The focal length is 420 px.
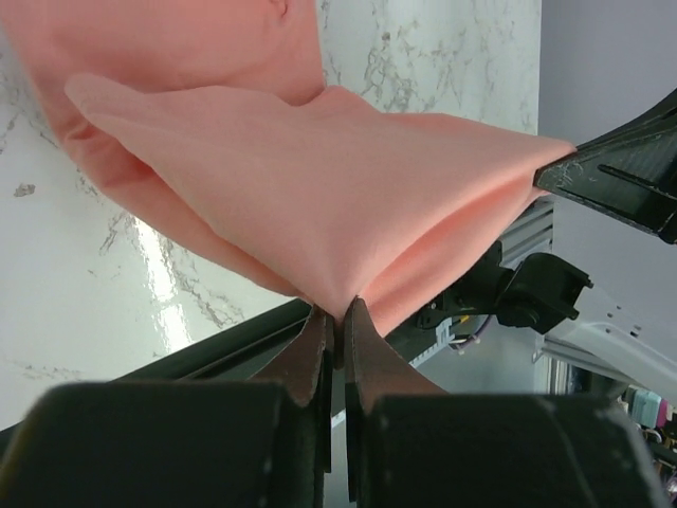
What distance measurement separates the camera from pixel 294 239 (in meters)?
0.15

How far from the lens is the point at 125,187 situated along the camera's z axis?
233 mm

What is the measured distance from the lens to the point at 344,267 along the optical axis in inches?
5.67

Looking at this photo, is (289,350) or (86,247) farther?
(86,247)

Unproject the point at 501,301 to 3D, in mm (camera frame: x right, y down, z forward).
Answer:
(190, 55, 499)

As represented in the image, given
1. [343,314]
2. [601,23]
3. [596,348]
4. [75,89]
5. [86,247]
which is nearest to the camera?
[343,314]

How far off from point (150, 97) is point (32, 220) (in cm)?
10.3

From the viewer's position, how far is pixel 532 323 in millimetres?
470

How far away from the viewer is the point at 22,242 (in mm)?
245

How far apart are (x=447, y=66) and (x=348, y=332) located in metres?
0.47

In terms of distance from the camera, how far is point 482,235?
0.667 feet

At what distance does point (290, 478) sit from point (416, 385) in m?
0.03

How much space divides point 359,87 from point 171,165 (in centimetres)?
27.1

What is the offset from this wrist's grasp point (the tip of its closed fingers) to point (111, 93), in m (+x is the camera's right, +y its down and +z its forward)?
(-0.124, -0.106, 0.073)

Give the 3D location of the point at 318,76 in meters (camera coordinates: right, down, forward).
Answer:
(-0.022, -0.154, 0.356)

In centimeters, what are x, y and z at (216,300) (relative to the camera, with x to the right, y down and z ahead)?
(-10.4, 3.6, 33.7)

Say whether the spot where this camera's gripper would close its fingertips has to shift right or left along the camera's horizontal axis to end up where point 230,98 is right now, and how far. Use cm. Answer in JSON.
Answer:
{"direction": "left", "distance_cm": 7.5}

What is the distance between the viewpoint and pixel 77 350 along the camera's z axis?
0.28 metres

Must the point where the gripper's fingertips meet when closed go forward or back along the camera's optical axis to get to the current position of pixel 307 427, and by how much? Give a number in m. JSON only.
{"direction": "back", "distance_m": 0.102}

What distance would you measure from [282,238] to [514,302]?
401 millimetres

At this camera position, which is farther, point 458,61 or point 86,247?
point 458,61

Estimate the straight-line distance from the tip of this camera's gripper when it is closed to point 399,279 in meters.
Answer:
0.03

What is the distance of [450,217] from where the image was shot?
191 mm

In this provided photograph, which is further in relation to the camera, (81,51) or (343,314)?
(81,51)

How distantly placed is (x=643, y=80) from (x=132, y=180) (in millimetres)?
721

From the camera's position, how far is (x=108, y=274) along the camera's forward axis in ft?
0.92

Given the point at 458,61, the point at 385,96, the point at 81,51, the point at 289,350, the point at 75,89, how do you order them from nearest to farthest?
the point at 289,350
the point at 75,89
the point at 81,51
the point at 385,96
the point at 458,61
